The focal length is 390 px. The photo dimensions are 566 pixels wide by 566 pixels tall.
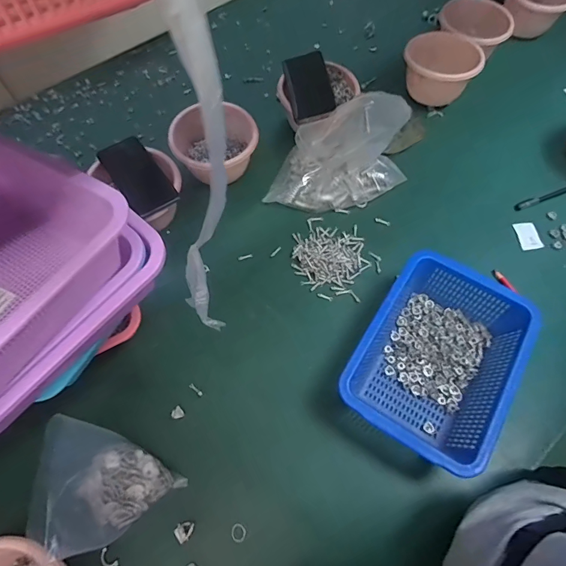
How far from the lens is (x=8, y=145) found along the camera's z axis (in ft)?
1.254

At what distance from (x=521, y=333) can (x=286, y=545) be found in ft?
1.379

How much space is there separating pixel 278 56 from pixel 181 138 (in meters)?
0.354

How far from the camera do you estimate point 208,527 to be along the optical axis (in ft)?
1.632

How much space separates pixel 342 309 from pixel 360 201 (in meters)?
0.211

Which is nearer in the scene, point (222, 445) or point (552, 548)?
point (552, 548)

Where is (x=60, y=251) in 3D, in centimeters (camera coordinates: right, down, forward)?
(-23.6, -3.3, 41.6)

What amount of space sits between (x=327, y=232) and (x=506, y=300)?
0.296 metres

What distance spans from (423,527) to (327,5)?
3.612 ft

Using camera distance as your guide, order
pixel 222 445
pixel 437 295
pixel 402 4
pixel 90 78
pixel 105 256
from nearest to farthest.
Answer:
pixel 105 256 < pixel 222 445 < pixel 437 295 < pixel 90 78 < pixel 402 4

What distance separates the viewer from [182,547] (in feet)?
1.596

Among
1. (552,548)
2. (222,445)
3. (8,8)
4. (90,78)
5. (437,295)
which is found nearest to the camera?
(8,8)

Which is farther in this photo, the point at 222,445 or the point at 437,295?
the point at 437,295

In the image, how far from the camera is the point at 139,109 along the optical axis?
803 millimetres

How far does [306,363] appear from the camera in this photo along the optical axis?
1.955ft

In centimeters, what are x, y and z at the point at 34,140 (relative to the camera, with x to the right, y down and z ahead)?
(-48.3, -27.7, 76.0)

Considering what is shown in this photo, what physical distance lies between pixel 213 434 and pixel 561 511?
40.2cm

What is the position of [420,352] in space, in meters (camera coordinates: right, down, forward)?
(0.205, 0.105, 0.585)

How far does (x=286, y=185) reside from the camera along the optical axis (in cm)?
71.6

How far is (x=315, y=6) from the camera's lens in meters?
0.956

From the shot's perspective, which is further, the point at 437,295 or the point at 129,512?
the point at 437,295

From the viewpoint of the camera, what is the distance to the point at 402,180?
0.712 metres

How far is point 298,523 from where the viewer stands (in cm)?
51.2
